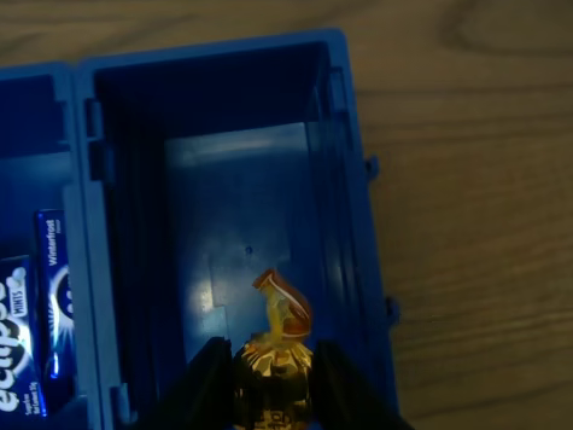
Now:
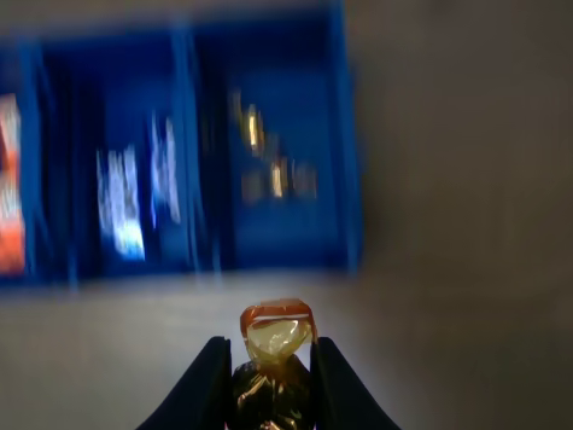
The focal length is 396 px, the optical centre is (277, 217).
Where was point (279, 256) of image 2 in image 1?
hidden
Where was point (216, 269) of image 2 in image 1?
out of view
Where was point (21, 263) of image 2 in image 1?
out of view
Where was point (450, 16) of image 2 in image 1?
[476, 44]
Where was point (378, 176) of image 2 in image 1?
[392, 273]
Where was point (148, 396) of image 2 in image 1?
out of view
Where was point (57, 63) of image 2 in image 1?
out of view
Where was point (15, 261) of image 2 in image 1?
out of view
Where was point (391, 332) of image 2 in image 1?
out of view
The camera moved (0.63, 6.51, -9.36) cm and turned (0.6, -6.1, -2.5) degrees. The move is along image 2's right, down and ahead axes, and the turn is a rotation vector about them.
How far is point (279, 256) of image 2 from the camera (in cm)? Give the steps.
Same point in image 1: hidden, so can't triangulate
Estimated depth ≈ 29.3 cm
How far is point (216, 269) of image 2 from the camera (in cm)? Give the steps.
Same point in image 1: out of view, so can't triangulate
Estimated depth ≈ 25.5 cm
